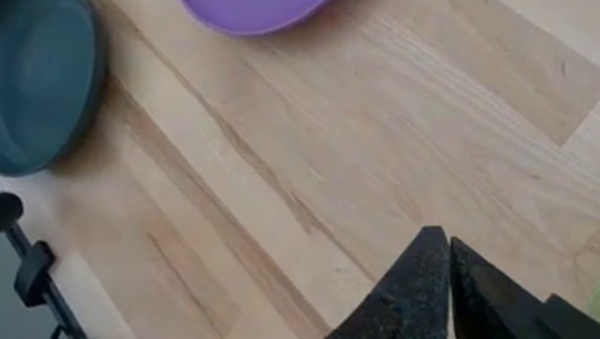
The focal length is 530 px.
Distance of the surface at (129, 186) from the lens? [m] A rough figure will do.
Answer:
0.48m.
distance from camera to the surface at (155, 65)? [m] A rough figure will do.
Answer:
0.48m.
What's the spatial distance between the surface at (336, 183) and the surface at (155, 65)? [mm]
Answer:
206mm.
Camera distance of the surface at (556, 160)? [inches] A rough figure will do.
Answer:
11in.
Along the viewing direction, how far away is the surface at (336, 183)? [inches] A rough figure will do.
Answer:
14in.
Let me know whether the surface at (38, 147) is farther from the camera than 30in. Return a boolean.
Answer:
False
